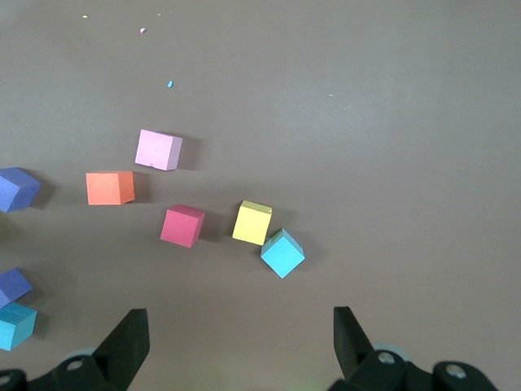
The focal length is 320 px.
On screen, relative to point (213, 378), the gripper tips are higher.
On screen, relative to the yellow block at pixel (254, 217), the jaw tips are lower.
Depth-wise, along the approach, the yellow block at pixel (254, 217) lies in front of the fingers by 0.408 m.
